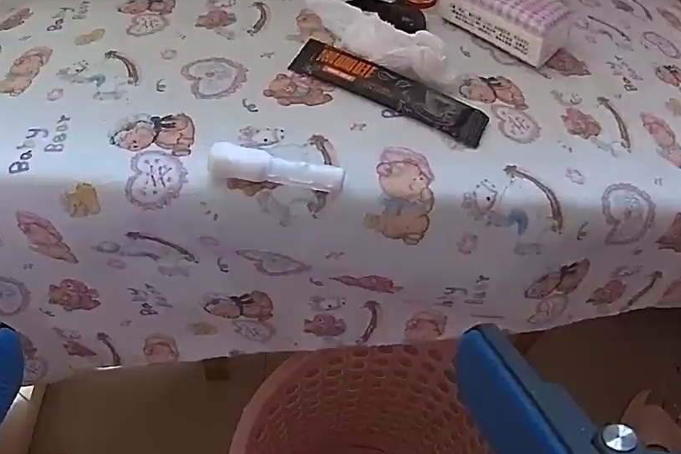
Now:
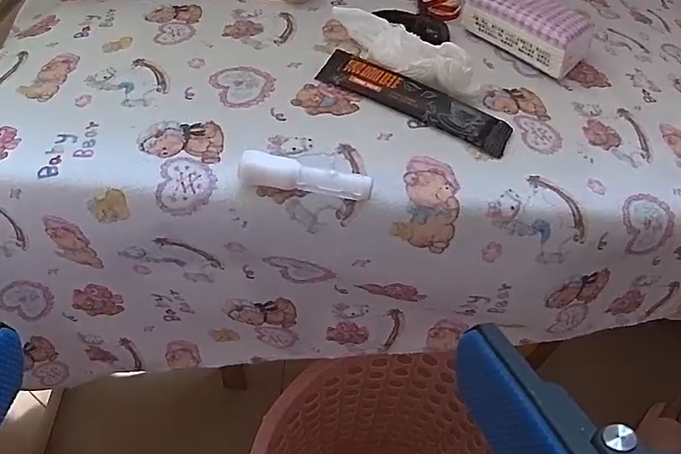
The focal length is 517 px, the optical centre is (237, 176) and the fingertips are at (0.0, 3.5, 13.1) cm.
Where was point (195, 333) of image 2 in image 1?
[173, 327]
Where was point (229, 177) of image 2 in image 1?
[199, 170]
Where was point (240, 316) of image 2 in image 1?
[217, 309]
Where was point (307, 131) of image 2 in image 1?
[280, 122]
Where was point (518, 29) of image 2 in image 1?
[495, 17]
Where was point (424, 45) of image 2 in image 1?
[398, 34]
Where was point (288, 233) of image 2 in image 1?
[261, 226]
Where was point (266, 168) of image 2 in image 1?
[236, 160]
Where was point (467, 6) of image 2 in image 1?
out of view
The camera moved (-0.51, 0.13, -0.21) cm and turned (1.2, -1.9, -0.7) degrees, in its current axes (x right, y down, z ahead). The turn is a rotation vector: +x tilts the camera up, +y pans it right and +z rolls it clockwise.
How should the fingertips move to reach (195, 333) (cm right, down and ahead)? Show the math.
Same point in image 1: (173, 327)
Lens distortion: small
Without the rotation = (173, 327) rotated by (-1.2, 1.9, 0.7) degrees = (188, 338)
Shift in x = 188 - 195 = -7 px, too small to triangulate
Estimated depth ≈ 29.9 cm
Right of the camera ≈ -2.5 cm
Down from the camera ≈ 9.4 cm
From the fingertips = (right, down, depth) - fingertips = (-2.5, 9.4, 29.9) - (0.0, 3.5, 13.1) = (-2.5, 5.9, 16.8) cm
Is that point where the fingertips would close? no
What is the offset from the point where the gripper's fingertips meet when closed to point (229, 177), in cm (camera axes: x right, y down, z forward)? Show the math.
Same point in image 1: (199, 170)
Lens distortion: small
Without the rotation = (199, 170) rotated by (-1.2, 1.9, 0.7) degrees = (216, 180)
Shift in x = 216 - 229 = -13 px
Pixels from centre = 216 - 237 = -21 px
Depth = (focal length · move right - pixels from centre · move ahead) / shift = (517 · (-0.51) - (-21) · (-0.21)) / (-13) = (-263.67 - 4.41) / (-13) = -268.08 / (-13) = 20.6 cm
Right of the camera = (x - centre x) · depth / focal length = (229 - 237) · 20.6 / 517 = -0.3 cm
Down from the camera = (y - centre y) · depth / focal length = (177 - 176) · 20.6 / 517 = 0.0 cm
From the fingertips = (right, down, depth) - fingertips = (-0.3, 0.0, 20.6) - (0.0, 3.5, 13.1) = (-0.3, -3.5, 7.5) cm
Is that point where the fingertips would close? no
